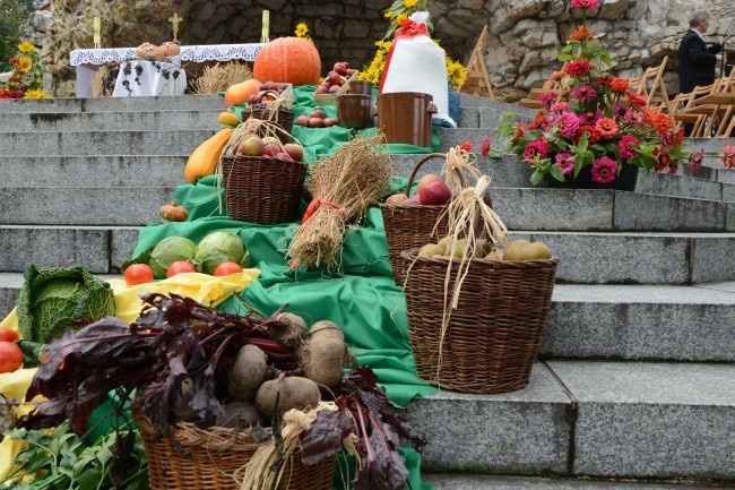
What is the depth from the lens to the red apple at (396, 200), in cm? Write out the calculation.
Edges: (386, 200), (407, 198)
Actual span parallel to the image plane ≈ 9.0 cm
Span in pixels = sqrt((407 - 386)^2 + (200 - 198)^2) = 21 px
Focal length ≈ 620 px
Depth = focal length * actual span / span in pixels = 620 * 9.0 / 21 = 265.7 cm
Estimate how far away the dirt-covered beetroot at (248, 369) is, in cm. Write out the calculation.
Edges: (259, 347), (234, 400)
Actual span parallel to the image plane ≈ 14.6 cm
Span in pixels = sqrt((259 - 234)^2 + (400 - 347)^2) = 59 px
Depth = focal length * actual span / span in pixels = 620 * 14.6 / 59 = 153.4 cm
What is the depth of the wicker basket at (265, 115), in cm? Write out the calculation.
Edges: (241, 113), (291, 138)
Actual span parallel to the image plane ≈ 33.4 cm
Span in pixels = sqrt((291 - 241)^2 + (138 - 113)^2) = 56 px
Depth = focal length * actual span / span in pixels = 620 * 33.4 / 56 = 369.8 cm
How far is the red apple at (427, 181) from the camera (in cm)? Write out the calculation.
Edges: (417, 189), (440, 176)
Actual span parallel to the image plane ≈ 10.7 cm
Span in pixels = sqrt((440 - 417)^2 + (189 - 176)^2) = 26 px
Depth = focal length * actual span / span in pixels = 620 * 10.7 / 26 = 255.2 cm
